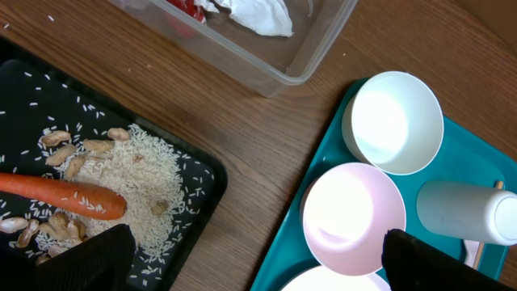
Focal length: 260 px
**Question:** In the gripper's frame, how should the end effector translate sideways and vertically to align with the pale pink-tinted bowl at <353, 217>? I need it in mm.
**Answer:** 116 millimetres to the right; 149 millimetres down.

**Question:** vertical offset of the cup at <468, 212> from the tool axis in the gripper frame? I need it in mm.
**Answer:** 118 millimetres down.

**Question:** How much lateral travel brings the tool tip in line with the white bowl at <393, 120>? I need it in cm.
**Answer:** 17.8 centimetres to the right.

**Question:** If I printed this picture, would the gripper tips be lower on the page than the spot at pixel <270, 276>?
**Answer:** No.

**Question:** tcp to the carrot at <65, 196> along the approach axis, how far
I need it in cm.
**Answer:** Roughly 13.1 centimetres.

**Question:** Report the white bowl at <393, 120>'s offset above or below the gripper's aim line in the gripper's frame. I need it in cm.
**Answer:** 5.0 centimetres down.

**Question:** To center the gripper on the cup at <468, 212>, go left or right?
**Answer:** Right.

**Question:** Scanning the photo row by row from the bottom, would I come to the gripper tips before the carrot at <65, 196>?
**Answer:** Yes.

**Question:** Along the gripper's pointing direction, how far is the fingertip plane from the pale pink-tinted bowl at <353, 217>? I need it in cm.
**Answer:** Roughly 18.2 centimetres.

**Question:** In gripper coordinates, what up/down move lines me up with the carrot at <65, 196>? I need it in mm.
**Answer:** 80 millimetres down.

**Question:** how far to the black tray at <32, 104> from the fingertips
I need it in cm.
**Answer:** Roughly 30.1 centimetres.

